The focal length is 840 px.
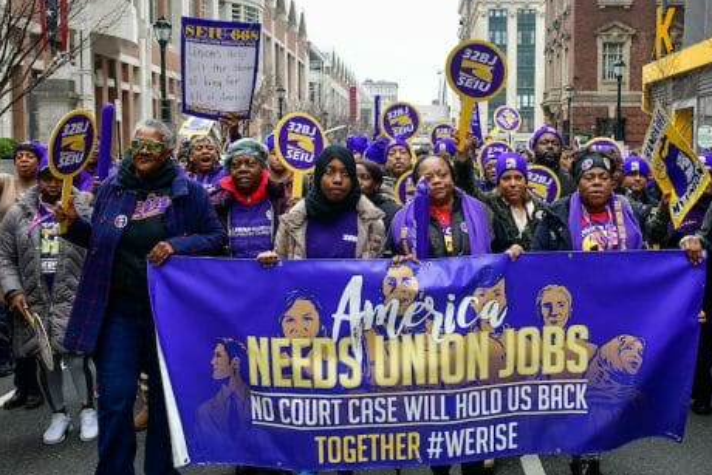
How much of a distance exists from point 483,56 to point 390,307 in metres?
3.00

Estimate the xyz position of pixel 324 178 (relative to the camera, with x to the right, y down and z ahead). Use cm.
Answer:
(-17, -32, 456)

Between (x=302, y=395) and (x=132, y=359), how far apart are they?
943 mm

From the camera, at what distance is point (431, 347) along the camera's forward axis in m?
4.42

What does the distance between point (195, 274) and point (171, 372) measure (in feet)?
1.71

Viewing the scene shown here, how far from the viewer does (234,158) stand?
584 cm

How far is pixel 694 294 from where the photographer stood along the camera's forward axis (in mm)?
4494

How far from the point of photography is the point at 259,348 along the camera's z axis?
4477 millimetres

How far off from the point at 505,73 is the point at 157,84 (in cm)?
3628

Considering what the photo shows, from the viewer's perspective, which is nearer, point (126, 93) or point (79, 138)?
point (79, 138)

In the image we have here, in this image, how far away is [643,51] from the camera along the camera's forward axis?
199 ft

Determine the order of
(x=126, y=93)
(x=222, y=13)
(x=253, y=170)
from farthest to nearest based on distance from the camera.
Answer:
(x=222, y=13) → (x=126, y=93) → (x=253, y=170)

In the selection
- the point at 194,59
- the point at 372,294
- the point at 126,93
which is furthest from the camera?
the point at 126,93

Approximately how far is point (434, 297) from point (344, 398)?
2.29 ft

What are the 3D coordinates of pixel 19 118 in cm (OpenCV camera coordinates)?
(-1004, -359, 2597)

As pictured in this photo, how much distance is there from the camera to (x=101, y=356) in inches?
179

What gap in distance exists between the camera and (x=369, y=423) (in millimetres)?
4398

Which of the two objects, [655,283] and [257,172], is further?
[257,172]

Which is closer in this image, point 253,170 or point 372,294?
point 372,294

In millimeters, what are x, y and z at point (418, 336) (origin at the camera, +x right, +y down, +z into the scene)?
(331, 519, 4423)

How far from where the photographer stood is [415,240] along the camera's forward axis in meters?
4.64

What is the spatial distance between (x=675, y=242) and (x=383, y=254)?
3150 millimetres

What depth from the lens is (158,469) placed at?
4.77m
